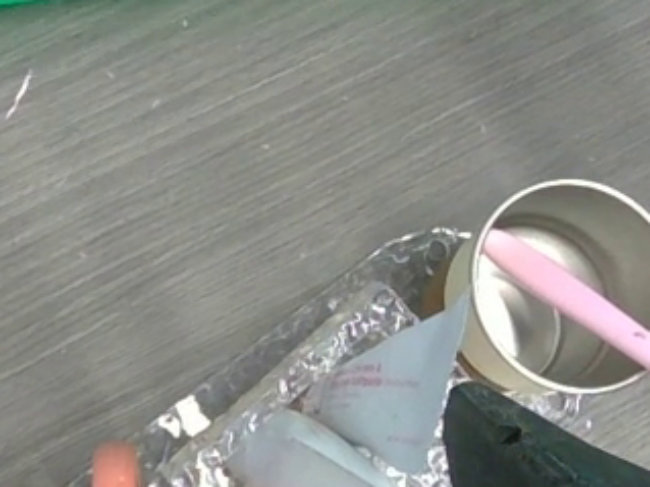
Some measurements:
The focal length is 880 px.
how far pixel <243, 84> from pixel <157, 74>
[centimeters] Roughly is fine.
4 cm

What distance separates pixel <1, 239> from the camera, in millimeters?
371 mm

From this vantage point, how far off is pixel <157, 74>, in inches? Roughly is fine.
16 in

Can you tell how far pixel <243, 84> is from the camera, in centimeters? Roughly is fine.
41 cm

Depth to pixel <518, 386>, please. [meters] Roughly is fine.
0.33 m

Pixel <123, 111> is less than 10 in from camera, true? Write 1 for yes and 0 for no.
0

